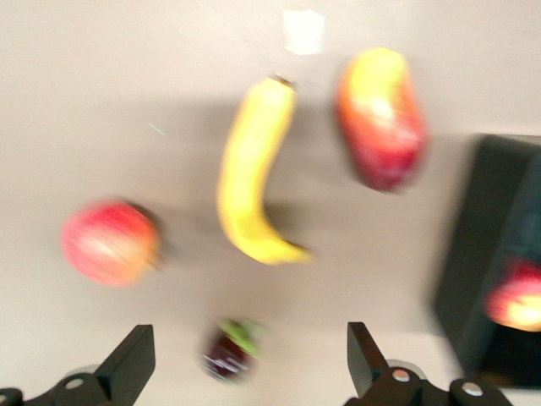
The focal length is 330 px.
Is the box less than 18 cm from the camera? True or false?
false
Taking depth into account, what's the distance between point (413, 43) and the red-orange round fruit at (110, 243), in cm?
Just about 32.1 cm.
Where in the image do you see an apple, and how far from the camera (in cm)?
(517, 298), 32.0 cm
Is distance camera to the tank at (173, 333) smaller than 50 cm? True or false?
I don't see the tank anywhere in the frame.
